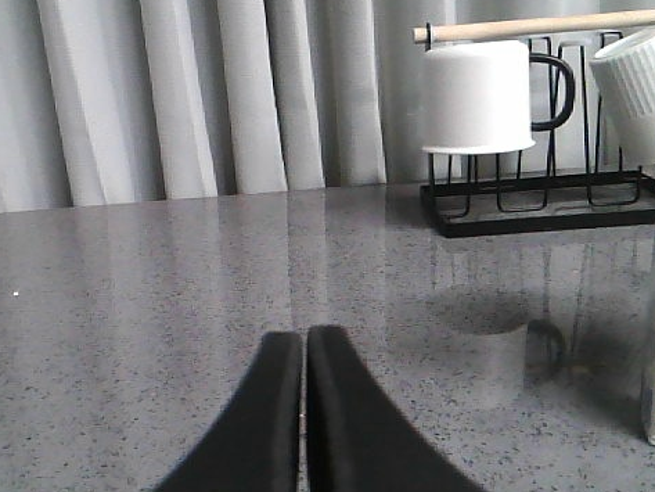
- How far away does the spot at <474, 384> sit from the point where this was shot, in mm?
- 373mm.
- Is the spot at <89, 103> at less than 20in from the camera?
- Nope.
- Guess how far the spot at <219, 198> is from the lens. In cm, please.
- 75.7cm.
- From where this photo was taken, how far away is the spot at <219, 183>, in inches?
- 31.2in.
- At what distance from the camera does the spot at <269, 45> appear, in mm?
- 736mm.
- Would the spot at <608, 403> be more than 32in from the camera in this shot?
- Nope.
